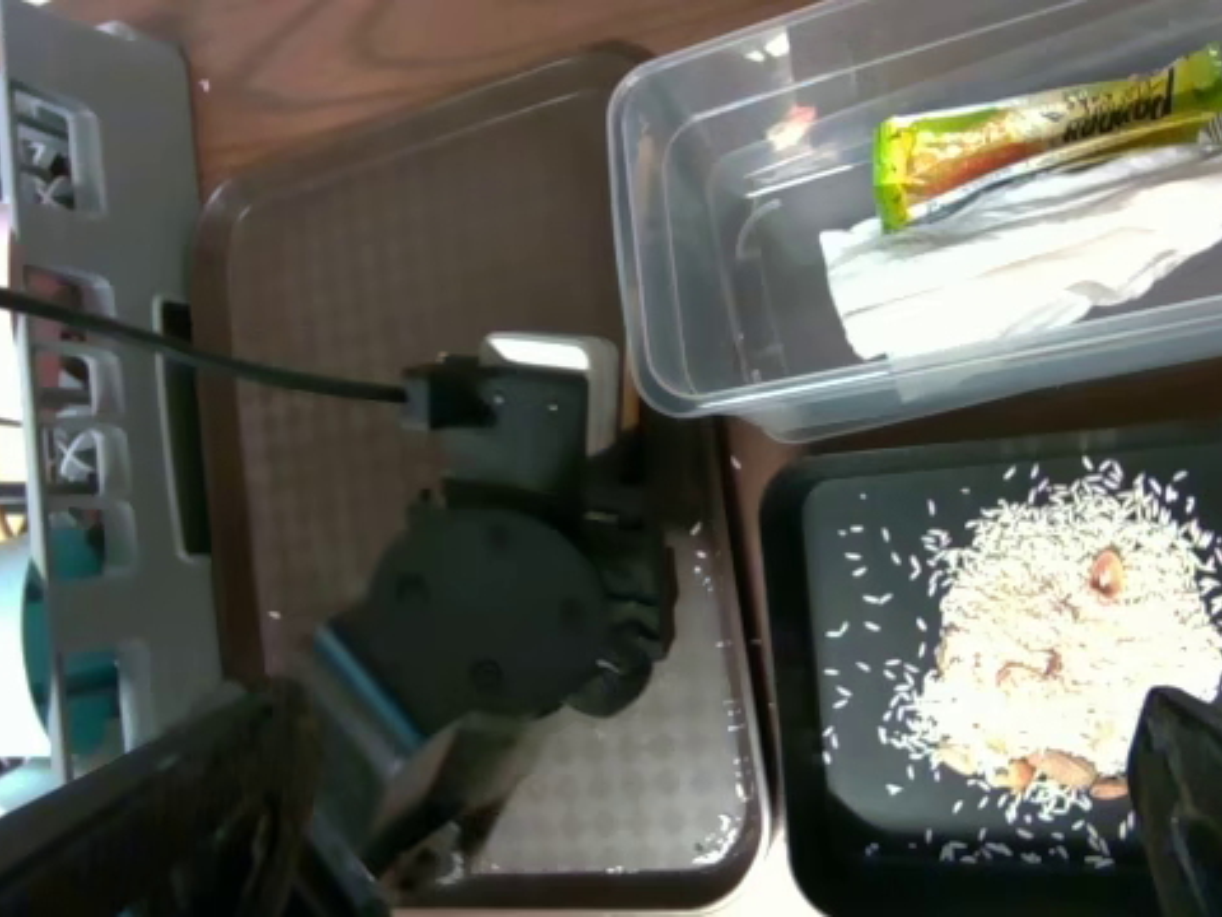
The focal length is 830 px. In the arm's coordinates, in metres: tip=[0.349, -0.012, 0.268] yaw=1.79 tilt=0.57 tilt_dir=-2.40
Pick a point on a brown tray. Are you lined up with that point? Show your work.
Brown tray: at (411, 240)
Where the gripper would land: (909, 573)
Offset right in the image ~ -0.256 m
Offset up in the image ~ 0.169 m
Image right, in the arm's axes = (cos(yaw), sin(yaw)) = (cos(1.79), sin(1.79)) = (-0.217, 0.976)
Image up, in the arm's axes = (-sin(yaw), cos(yaw)) = (-0.976, -0.217)
Move = offset right * image right + offset up * image up = -0.256 * (-0.217, 0.976) + 0.169 * (-0.976, -0.217) = (-0.109, -0.287) m
New position = tip + move = (0.349, -0.012) + (-0.109, -0.287) = (0.240, -0.299) m
Length of the move = sqrt((-0.109)**2 + (-0.287)**2) = 0.307 m
Lined up (within 0.02 m)? 0.307 >= 0.02, so no
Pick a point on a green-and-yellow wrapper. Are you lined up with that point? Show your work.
Green-and-yellow wrapper: at (961, 151)
Where the gripper would land: (909, 573)
Offset right in the image ~ 0.024 m
Offset up in the image ~ 0.170 m
Image right, in the arm's axes = (cos(yaw), sin(yaw)) = (cos(1.79), sin(1.79)) = (-0.217, 0.976)
Image up, in the arm's axes = (-sin(yaw), cos(yaw)) = (-0.976, -0.217)
Move = offset right * image right + offset up * image up = 0.024 * (-0.217, 0.976) + 0.170 * (-0.976, -0.217) = (-0.171, -0.013) m
New position = tip + move = (0.349, -0.012) + (-0.171, -0.013) = (0.178, -0.025) m
Length of the move = sqrt((-0.171)**2 + (-0.013)**2) = 0.171 m
Lined up (within 0.02 m)? 0.171 >= 0.02, so no
